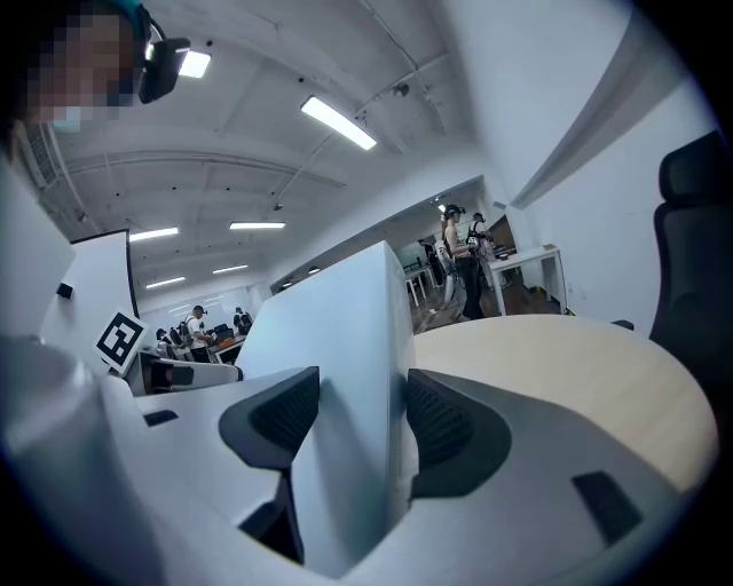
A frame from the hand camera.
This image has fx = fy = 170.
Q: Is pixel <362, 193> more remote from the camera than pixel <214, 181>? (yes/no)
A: Yes
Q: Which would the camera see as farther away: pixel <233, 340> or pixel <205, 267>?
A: Of pixel <233, 340> and pixel <205, 267>, the one farther from the camera is pixel <205, 267>.
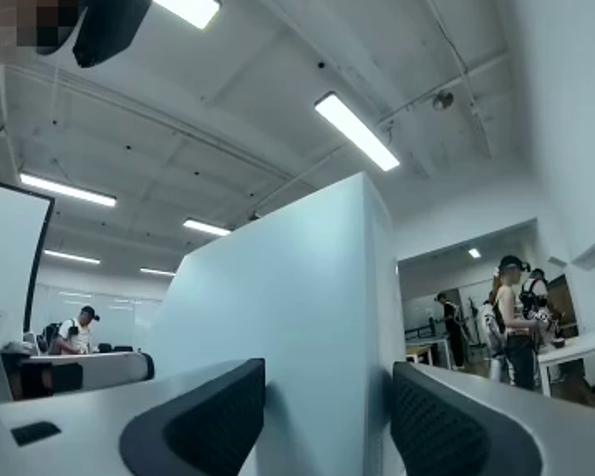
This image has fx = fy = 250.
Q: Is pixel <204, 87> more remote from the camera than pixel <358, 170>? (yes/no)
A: No
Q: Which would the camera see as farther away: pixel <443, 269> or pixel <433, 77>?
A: Of pixel <443, 269> and pixel <433, 77>, the one farther from the camera is pixel <443, 269>.
